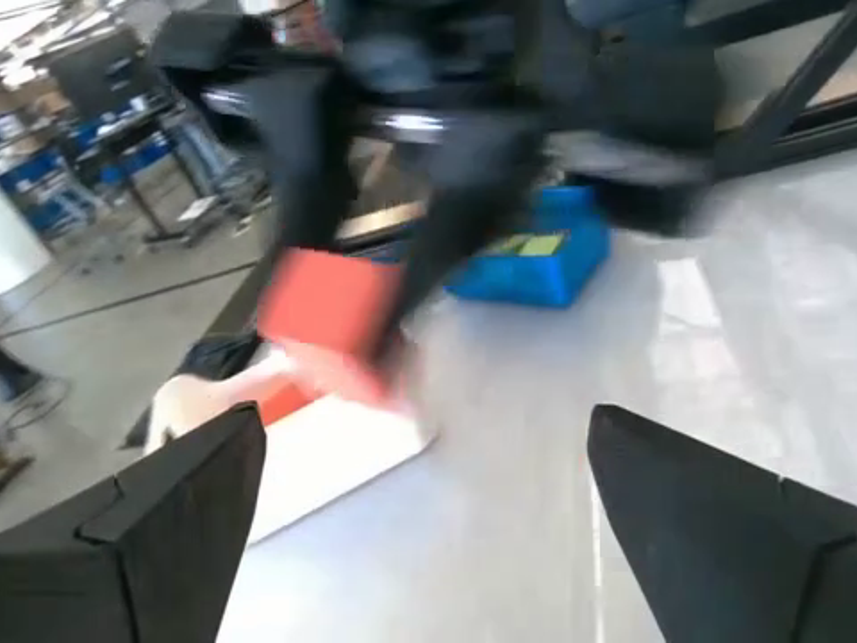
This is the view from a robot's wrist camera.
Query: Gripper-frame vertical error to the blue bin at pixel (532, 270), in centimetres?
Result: 6.0cm down
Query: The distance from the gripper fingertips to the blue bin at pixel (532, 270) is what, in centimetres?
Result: 37.5cm
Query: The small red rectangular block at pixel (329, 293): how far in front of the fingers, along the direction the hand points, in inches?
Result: 2.2in
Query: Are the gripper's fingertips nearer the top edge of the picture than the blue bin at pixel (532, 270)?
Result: no
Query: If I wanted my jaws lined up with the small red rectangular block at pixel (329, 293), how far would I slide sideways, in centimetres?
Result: 2.3cm to the left
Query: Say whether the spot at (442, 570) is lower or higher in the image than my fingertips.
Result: lower
